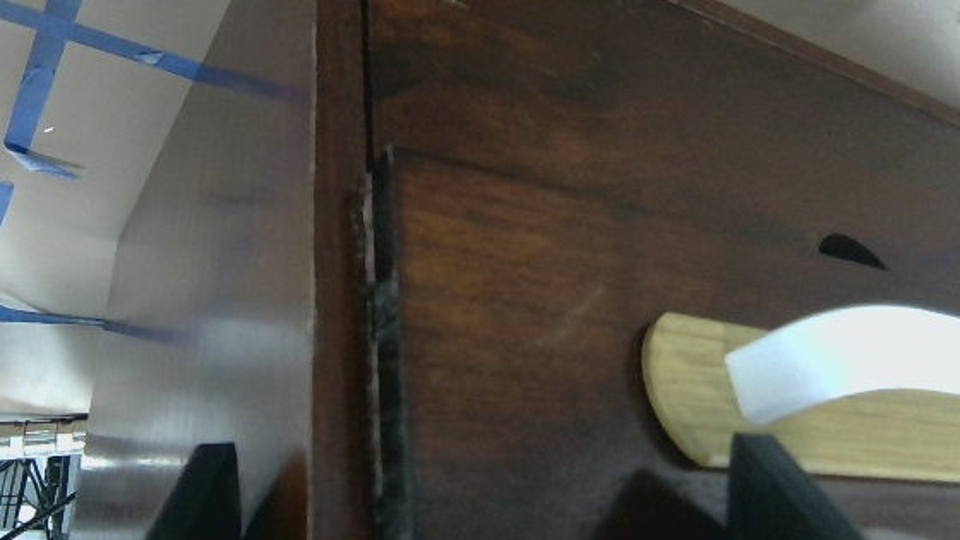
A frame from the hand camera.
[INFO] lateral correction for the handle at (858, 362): Right 8.0 centimeters.
